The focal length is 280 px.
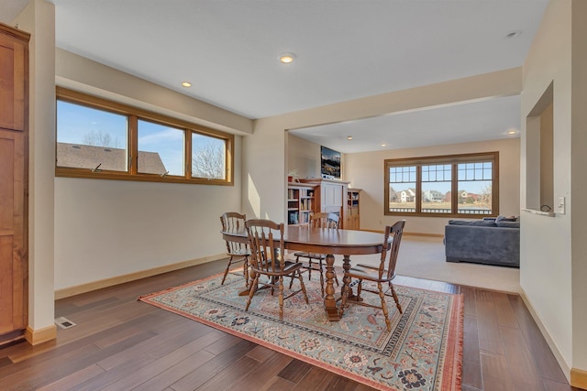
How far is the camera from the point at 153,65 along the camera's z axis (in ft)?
10.5

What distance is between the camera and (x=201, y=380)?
1.71 meters

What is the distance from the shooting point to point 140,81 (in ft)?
11.7

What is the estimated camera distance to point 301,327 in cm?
237

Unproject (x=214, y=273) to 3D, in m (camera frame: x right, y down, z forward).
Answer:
(-1.15, 1.13, 4.02)

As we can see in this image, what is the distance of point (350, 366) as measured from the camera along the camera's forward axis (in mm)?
1829

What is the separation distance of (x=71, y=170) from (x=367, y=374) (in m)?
3.59

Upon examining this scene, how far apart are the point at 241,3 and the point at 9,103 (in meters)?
1.92

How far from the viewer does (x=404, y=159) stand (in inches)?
331

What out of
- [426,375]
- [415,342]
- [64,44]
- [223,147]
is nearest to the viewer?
[426,375]

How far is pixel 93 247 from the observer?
131 inches

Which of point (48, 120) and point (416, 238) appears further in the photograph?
point (416, 238)

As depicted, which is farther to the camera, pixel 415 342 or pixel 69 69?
pixel 69 69

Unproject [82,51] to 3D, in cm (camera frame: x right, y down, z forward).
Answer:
(-222, -151, 291)

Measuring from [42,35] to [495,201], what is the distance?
8.99 m

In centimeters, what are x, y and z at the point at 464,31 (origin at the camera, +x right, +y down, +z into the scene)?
(154, -147, 249)

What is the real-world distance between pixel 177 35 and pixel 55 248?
2.61m

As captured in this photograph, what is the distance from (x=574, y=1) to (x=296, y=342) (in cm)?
289

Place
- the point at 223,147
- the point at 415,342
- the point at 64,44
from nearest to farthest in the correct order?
the point at 415,342, the point at 64,44, the point at 223,147

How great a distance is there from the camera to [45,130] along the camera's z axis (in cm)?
215

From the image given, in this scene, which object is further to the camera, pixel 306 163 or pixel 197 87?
pixel 306 163

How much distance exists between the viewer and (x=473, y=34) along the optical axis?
253 cm

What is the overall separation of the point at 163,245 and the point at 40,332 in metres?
2.02
